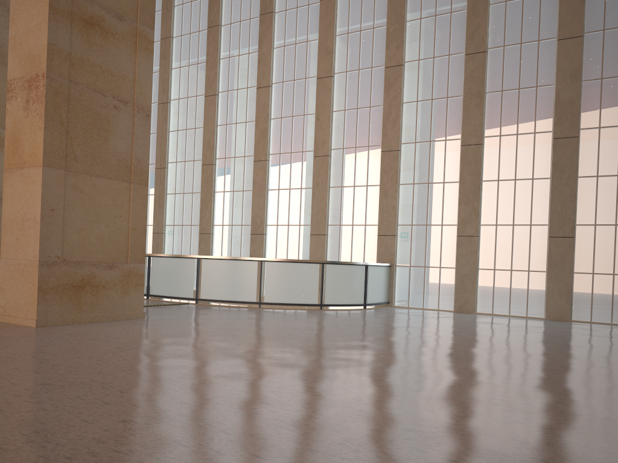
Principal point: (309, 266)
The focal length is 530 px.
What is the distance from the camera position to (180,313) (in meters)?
15.8

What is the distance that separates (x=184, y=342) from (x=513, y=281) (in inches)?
537

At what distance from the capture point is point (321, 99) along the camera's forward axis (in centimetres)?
2378

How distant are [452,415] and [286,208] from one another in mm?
19468

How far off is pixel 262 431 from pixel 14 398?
2.92 m

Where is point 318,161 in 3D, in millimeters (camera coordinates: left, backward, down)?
(-444, -23788, -4691)

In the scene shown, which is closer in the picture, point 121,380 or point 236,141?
point 121,380

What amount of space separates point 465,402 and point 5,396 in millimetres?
5378

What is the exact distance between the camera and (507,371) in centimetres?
875

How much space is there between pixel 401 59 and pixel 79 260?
51.0 feet

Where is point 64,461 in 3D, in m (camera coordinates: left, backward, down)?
(1.92, -4.19, 1.53)

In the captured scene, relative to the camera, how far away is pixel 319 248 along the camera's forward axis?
77.8 ft

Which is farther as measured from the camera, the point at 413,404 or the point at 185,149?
the point at 185,149

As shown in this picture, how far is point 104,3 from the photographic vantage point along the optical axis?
1288cm

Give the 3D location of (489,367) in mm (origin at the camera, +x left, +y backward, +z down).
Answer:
(-3058, -9065, 1716)

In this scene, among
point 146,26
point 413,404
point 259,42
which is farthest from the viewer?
point 259,42

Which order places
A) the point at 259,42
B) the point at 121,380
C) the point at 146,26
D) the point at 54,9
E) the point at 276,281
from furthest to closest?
the point at 259,42 > the point at 276,281 > the point at 146,26 > the point at 54,9 > the point at 121,380

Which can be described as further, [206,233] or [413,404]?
[206,233]

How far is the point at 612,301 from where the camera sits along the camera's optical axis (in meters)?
18.1

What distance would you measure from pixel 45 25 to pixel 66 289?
5.82 meters

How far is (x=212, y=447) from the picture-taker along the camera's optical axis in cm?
465

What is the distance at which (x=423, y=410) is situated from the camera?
6.15 meters

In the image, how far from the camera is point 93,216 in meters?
12.8
